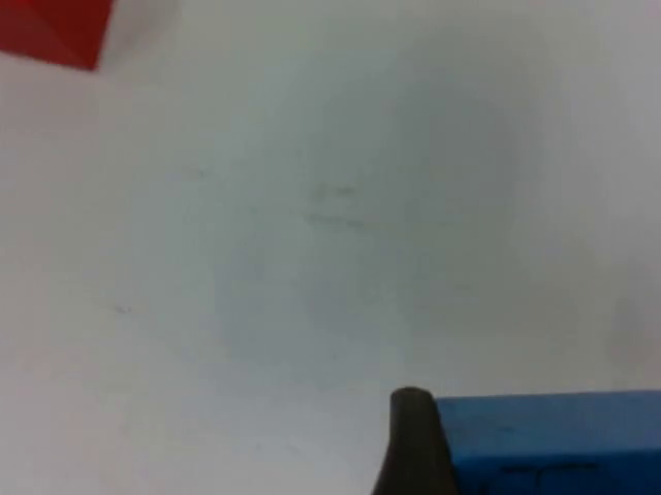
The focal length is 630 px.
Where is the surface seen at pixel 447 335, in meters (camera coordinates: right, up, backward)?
(0.044, -0.026, -0.236)

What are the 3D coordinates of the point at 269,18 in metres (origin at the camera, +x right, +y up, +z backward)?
(-0.024, 0.099, -0.254)

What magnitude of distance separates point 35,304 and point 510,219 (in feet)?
0.608

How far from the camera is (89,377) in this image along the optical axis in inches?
9.44

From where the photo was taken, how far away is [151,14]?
0.257 meters

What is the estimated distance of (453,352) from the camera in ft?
0.772

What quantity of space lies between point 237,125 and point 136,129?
0.040m

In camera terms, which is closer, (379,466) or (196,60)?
(379,466)

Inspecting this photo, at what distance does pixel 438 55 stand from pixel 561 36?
0.048 meters

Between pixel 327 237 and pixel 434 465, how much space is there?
161mm

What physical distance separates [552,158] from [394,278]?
77 millimetres

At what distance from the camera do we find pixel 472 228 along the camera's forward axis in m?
0.240

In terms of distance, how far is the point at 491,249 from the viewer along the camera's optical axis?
0.784ft

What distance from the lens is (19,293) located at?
0.246 m

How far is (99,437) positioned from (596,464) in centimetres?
19.3

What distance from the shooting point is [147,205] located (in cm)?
24.7

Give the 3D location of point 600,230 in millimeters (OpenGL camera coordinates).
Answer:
(102, 13, -240)

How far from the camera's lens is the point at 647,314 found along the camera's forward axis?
23.5 cm

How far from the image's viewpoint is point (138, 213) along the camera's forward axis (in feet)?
0.810
